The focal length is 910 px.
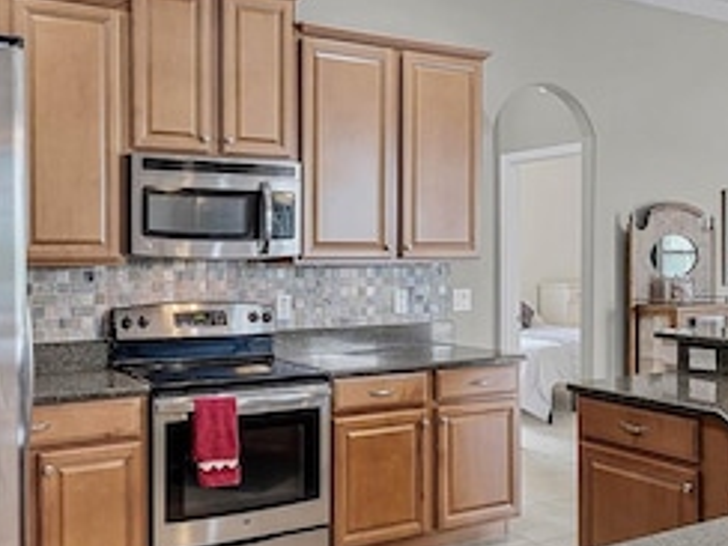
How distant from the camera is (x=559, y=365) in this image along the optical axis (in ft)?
23.2

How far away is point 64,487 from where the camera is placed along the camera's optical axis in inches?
126

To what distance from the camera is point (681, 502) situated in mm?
2661

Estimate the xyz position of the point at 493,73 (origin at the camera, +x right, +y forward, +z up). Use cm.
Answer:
(73, 500, 111)

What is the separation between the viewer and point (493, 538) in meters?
4.25

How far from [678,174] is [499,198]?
150 centimetres

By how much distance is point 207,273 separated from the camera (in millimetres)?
4097

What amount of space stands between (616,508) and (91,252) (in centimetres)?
214

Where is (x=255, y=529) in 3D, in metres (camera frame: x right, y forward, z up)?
(-0.41, 3.54, -0.99)

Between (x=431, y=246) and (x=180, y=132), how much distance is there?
4.32 feet

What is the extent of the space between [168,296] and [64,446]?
38.0 inches

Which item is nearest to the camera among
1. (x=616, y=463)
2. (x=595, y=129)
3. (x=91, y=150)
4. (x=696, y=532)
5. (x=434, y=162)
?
(x=696, y=532)

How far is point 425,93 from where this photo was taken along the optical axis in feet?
14.1

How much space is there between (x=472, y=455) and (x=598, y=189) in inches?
85.1

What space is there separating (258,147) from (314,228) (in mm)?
442

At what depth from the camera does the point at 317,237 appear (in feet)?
13.3

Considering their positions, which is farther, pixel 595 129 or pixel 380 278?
pixel 595 129

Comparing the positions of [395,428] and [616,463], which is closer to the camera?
[616,463]

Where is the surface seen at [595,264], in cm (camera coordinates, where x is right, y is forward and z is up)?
(146, 564, 6)

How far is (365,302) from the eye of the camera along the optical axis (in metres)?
4.48

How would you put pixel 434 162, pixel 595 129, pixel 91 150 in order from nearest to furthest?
pixel 91 150 < pixel 434 162 < pixel 595 129

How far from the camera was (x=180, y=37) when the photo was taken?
368cm

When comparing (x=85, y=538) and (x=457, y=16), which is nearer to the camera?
(x=85, y=538)
